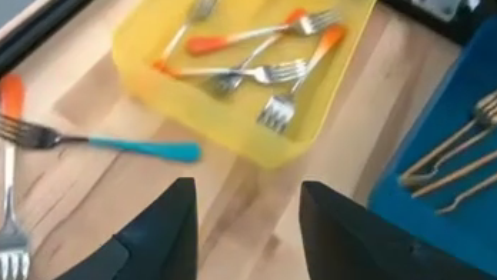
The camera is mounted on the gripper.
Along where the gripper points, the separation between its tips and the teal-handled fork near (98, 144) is 26.8 cm.
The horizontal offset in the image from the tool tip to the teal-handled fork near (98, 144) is 10.5 cm to the left.
